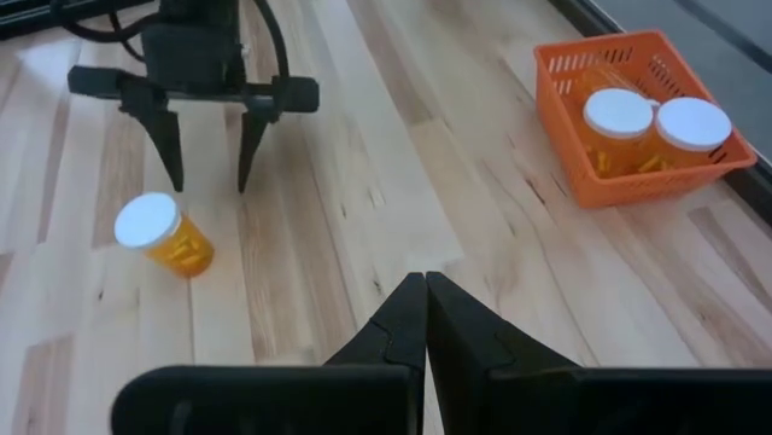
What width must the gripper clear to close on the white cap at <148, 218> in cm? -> 4.5 centimeters wide.
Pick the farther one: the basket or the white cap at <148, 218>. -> The basket is more distant.
